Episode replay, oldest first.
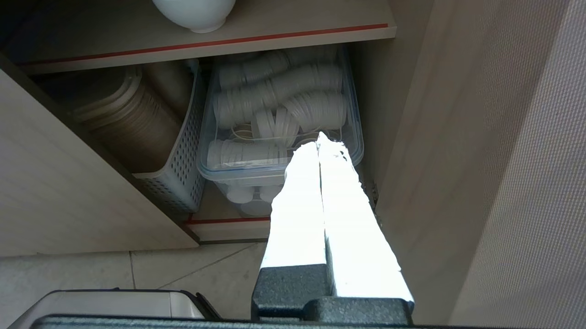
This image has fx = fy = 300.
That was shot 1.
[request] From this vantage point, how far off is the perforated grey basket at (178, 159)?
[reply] 59.8 cm
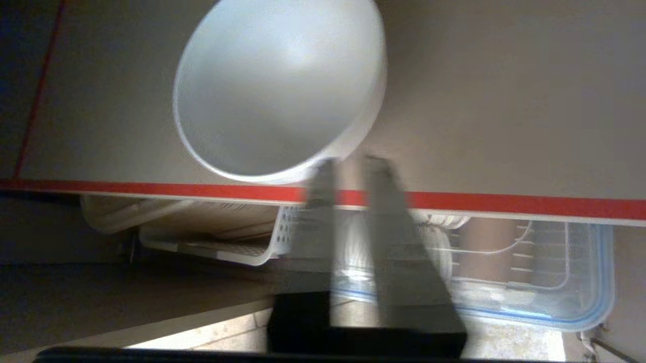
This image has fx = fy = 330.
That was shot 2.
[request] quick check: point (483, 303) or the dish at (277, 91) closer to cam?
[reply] the dish at (277, 91)
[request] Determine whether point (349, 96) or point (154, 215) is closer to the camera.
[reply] point (349, 96)
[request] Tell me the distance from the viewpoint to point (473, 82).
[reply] 18.3 cm
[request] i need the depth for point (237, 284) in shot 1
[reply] 69.2 cm
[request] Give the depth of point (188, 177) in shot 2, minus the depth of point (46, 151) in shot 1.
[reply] -11.6 cm
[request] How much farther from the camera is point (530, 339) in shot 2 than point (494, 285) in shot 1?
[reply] 34.1 cm
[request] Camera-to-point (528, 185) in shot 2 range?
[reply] 16.1 cm
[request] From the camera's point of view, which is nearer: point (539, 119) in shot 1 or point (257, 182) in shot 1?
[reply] point (539, 119) in shot 1
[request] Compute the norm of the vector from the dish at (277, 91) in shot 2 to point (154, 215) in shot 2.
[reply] 27.5 cm
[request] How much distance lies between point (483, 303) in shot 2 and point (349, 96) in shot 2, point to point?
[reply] 27.2 cm
